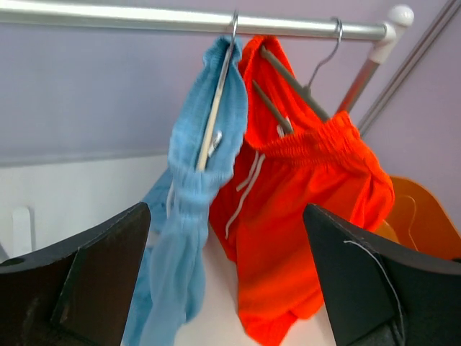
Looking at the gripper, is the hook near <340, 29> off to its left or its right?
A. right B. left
A. right
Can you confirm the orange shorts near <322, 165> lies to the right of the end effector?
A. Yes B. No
A. Yes
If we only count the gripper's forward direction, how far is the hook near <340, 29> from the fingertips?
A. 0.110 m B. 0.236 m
B. 0.236 m
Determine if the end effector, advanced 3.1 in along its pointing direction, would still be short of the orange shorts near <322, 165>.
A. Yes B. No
A. Yes
